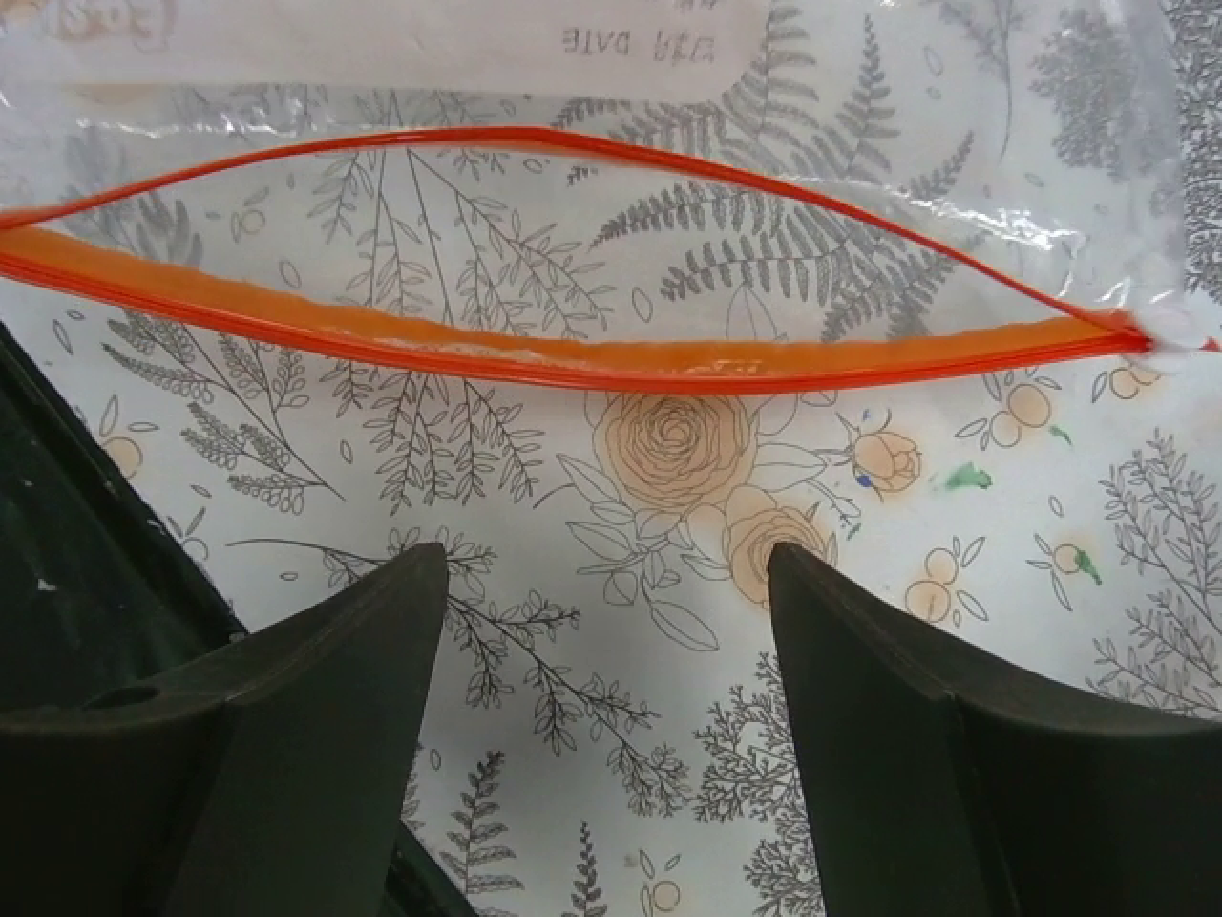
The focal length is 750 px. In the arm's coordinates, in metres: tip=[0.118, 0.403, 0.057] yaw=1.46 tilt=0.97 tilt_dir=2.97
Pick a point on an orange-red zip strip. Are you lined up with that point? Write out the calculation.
Orange-red zip strip: at (35, 256)
Going straight down, the gripper lands at: (593, 557)
Gap right in the image ≈ -0.136 m
Gap up in the image ≈ 0.072 m
Image right, in the arm's axes = (cos(yaw), sin(yaw)) = (cos(1.46), sin(1.46)) = (0.111, 0.994)
Image up, in the arm's axes = (-sin(yaw), cos(yaw)) = (-0.994, 0.111)
Move = gap right · image right + gap up · image up = -0.136 · (0.111, 0.994) + 0.072 · (-0.994, 0.111) = (-0.087, -0.127) m
Goal = tip + move = (0.118, 0.403) + (-0.087, -0.127) = (0.031, 0.276) m
Length of the move = √((-0.087)² + (-0.127)²) = 0.154 m
Lined up (within 0.02 m)? 0.154 ≥ 0.02, so no
